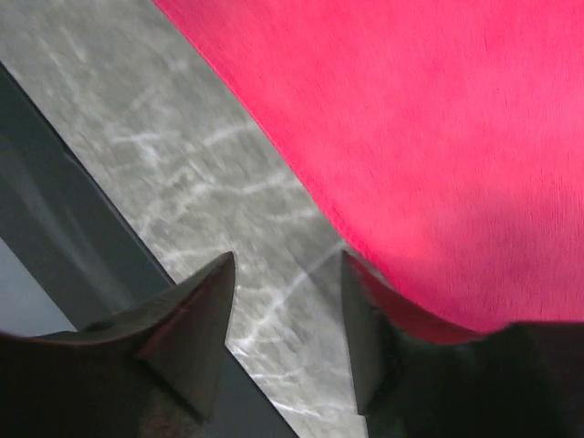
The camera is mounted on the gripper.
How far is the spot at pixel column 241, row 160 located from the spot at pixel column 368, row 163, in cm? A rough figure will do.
6

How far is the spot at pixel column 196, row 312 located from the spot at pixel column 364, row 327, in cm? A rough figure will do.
4

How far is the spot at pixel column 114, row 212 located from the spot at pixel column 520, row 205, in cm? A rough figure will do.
21

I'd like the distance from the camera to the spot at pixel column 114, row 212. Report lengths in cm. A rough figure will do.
22

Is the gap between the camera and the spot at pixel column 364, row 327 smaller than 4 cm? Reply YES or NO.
NO.

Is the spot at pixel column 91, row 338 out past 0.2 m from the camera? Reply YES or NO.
NO.

